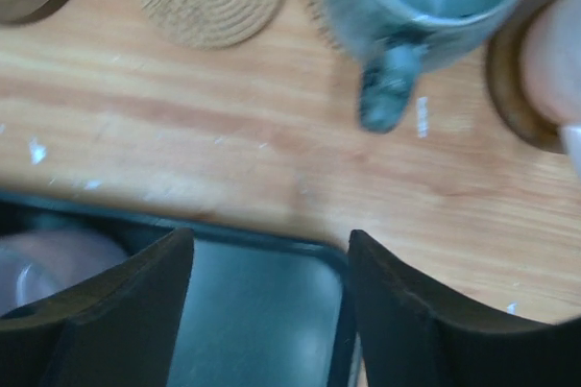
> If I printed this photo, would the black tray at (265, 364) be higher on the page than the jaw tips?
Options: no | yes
no
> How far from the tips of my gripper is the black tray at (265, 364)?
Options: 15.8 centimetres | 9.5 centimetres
15.8 centimetres
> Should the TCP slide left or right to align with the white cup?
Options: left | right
right
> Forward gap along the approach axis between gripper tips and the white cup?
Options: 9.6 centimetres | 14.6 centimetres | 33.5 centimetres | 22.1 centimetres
9.6 centimetres
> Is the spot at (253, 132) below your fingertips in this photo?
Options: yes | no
no
